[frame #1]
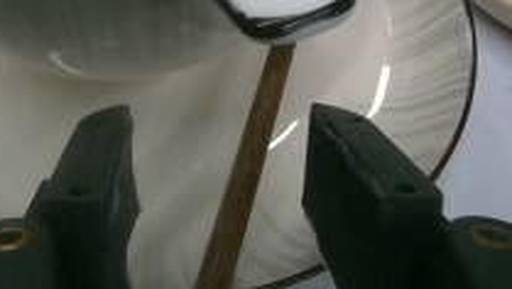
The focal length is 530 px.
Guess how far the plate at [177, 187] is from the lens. approx. 14.5 centimetres
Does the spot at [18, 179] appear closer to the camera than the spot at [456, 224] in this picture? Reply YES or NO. NO
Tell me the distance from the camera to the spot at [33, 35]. approx. 10.2 centimetres
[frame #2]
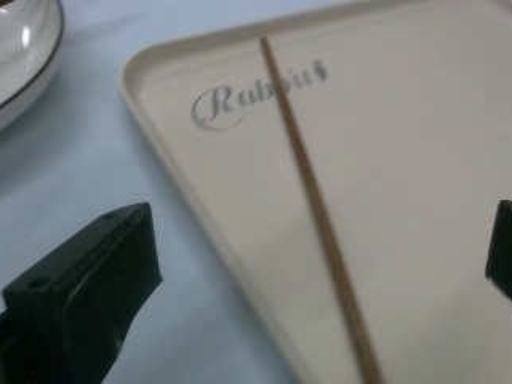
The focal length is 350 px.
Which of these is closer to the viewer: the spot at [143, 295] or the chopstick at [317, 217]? the spot at [143, 295]
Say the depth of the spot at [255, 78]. approx. 22.0 centimetres
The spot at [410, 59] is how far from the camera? approx. 25.5 centimetres
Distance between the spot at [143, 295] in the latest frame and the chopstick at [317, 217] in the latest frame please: approx. 10.3 centimetres
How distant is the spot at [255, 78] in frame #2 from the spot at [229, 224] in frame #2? approx. 10.4 centimetres
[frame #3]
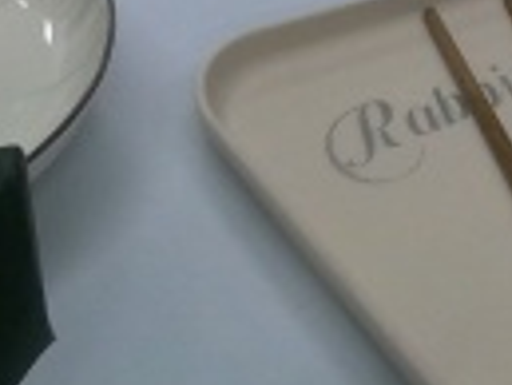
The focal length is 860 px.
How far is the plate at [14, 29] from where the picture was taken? approx. 26.9 centimetres
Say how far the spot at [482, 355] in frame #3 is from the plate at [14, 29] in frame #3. approx. 16.7 centimetres
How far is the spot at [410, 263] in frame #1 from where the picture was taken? approx. 7.8 centimetres
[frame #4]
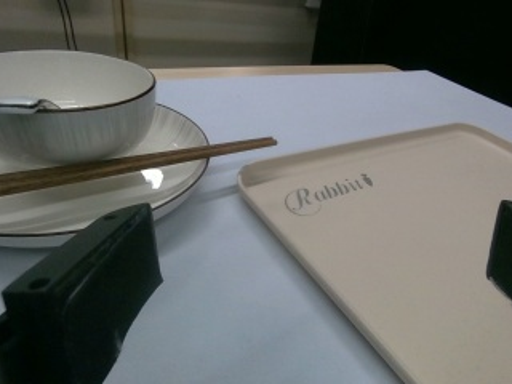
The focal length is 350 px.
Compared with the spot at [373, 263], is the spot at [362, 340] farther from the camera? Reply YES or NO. NO
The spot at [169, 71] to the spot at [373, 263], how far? approx. 43.8 centimetres
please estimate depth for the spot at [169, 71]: approx. 53.7 centimetres
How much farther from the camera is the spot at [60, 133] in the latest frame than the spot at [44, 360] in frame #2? 14.1 centimetres
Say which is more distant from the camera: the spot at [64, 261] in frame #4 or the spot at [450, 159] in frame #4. the spot at [450, 159] in frame #4
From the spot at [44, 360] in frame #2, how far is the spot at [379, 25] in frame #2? approx. 30.3 centimetres
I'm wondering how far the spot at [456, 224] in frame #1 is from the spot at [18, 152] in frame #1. approx. 11.3 centimetres
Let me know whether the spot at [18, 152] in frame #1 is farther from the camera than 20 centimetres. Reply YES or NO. NO
